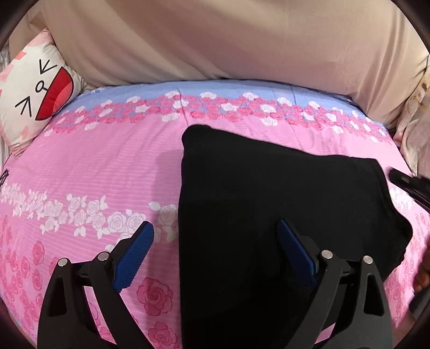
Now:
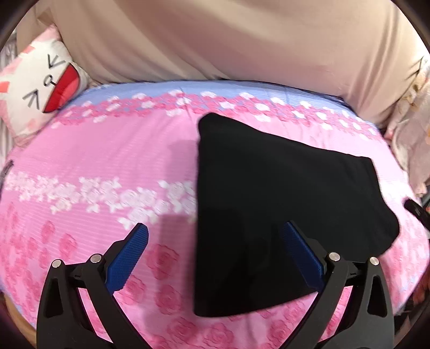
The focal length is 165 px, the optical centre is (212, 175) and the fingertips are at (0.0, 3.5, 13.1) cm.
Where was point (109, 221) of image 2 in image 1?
[95, 246]
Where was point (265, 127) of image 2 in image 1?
[271, 132]
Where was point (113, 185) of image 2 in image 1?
[100, 204]
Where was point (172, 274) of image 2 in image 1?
[165, 311]
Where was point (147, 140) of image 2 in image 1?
[138, 151]
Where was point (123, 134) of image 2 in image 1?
[113, 143]
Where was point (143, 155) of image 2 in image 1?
[133, 169]
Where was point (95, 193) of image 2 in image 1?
[82, 214]
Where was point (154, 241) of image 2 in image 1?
[143, 273]
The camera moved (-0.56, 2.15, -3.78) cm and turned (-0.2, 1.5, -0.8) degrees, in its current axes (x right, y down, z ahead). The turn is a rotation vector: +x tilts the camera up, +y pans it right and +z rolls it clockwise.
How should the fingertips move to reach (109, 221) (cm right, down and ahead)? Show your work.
Same point in image 1: (95, 246)
Lens distortion: too large to triangulate
Depth ≈ 17.4 cm
Right of the camera ≈ -13.2 cm
Down from the camera ≈ 5.9 cm
Offset = (right, down, depth) - fingertips = (-13.2, 5.9, 17.4) - (0.0, 3.5, 13.1) = (-13.2, 2.4, 4.3) cm
Would closing now pinch that exact spot? no
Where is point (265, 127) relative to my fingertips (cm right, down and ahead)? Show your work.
Same point in image 1: (271, 132)
Lens distortion: small
Without the rotation = (271, 132) rotated by (0.2, -1.5, 0.8) degrees = (267, 133)
Shift in y = 133 - 127 = 6 px, too small to triangulate
Depth ≈ 32.4 cm
Right of the camera ≈ 11.1 cm
Down from the camera ≈ -10.1 cm
Offset = (right, down, depth) - fingertips = (11.1, -10.1, 32.4) - (0.0, 3.5, 13.1) = (11.1, -13.6, 19.3) cm
Would closing now pinch that exact spot? no
